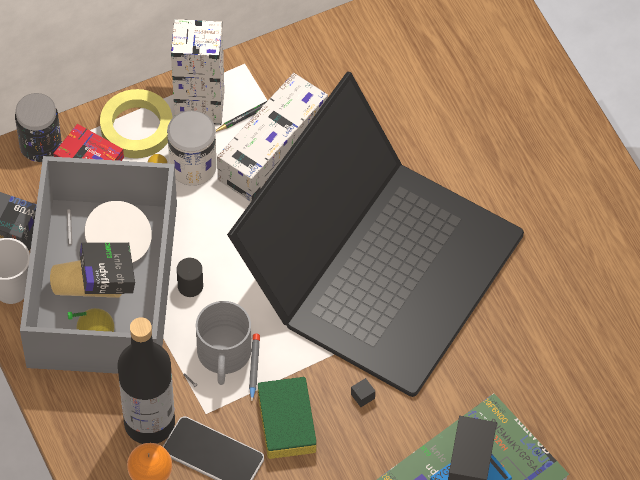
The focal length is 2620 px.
Q1. Would you say the box at (x=268, y=136) is wider than 0.5 feet? (Y/N)
A1. N

Q2. Estimate the laptop at (x=369, y=247)'s real width, not how big it looks in the image.
A2. 1.2 feet

Q3. Between the mug at (x=223, y=338) and the box at (x=268, y=136), who has larger size in reality?
A3. the box

